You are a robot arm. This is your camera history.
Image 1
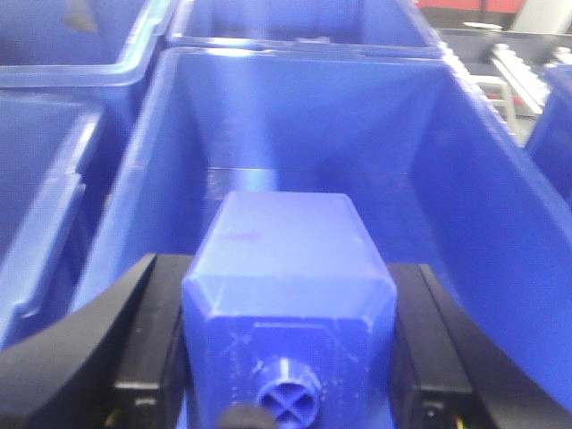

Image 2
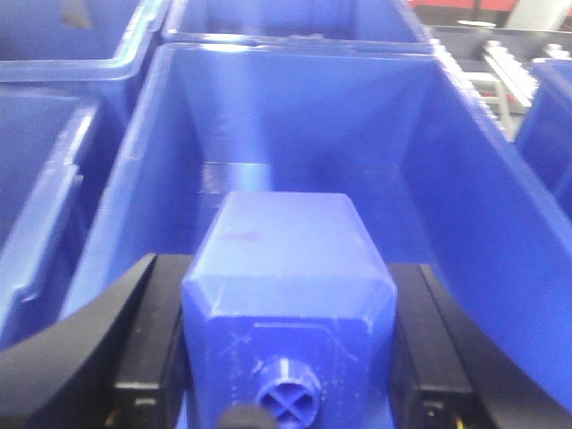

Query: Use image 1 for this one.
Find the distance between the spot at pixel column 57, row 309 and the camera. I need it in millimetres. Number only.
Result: 325
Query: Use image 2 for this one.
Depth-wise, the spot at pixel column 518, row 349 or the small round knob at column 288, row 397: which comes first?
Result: small round knob at column 288, row 397
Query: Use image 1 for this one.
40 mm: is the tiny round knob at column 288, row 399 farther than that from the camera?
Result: Yes.
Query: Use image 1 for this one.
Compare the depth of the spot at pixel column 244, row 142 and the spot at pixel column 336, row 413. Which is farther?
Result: spot at pixel column 244, row 142
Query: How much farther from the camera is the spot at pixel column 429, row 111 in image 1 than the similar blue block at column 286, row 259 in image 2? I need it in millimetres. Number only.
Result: 454
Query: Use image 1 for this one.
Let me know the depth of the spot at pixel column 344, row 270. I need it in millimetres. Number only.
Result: 89
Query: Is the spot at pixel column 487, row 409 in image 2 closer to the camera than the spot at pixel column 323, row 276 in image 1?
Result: Yes.
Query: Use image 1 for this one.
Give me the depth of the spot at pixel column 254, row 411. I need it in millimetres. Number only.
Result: 72
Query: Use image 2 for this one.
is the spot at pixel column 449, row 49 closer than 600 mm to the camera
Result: No.
